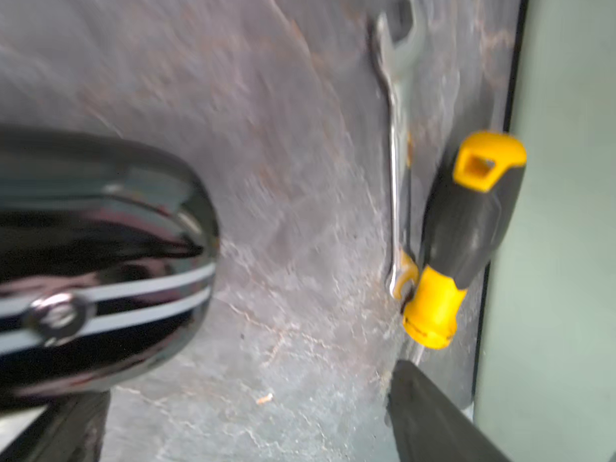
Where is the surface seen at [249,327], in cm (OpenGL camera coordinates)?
(-2.5, -3.6, -13.8)

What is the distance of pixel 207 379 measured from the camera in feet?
0.44

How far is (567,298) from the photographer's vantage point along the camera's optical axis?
0.21 meters

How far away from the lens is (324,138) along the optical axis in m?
0.12

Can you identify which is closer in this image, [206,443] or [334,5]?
[334,5]

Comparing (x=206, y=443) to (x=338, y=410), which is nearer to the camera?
(x=206, y=443)

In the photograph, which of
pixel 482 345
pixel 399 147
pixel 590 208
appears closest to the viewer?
pixel 399 147

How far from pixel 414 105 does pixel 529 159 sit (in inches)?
2.89

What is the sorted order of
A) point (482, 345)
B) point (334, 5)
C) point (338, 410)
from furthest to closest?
1. point (482, 345)
2. point (338, 410)
3. point (334, 5)

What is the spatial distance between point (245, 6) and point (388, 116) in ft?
0.24

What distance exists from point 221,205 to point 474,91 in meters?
0.13

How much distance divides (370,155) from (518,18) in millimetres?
99

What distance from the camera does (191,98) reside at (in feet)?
0.28

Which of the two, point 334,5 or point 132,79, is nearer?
point 132,79

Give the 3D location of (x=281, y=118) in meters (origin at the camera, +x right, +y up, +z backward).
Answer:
(-0.009, 0.035, -0.107)

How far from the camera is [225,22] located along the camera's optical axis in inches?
3.29

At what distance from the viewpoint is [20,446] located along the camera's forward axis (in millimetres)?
62

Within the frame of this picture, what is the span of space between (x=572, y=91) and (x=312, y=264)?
0.12 m

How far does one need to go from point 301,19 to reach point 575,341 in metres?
0.23

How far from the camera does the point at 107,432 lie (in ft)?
0.37

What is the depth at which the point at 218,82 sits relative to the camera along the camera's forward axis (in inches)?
3.50

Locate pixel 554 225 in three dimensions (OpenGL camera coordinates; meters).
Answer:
(0.120, 0.004, -0.192)

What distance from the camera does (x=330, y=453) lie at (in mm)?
233
